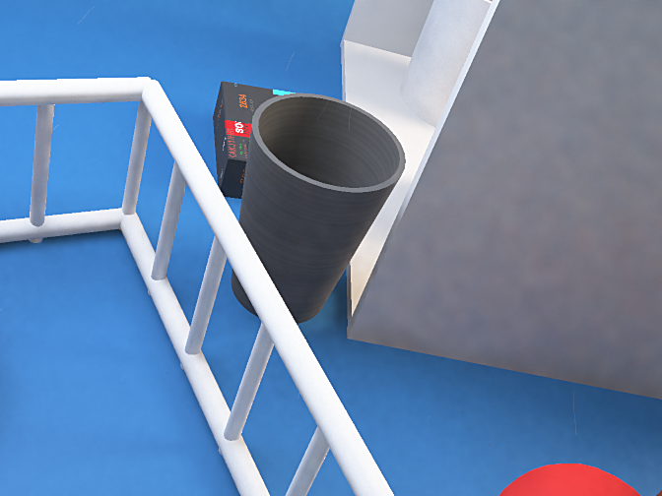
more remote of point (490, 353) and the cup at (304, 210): Point (490, 353)
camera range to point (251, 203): 40 cm
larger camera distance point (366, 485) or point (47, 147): Point (47, 147)
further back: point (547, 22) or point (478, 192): Point (478, 192)
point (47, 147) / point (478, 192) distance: 20 cm
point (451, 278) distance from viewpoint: 42 cm
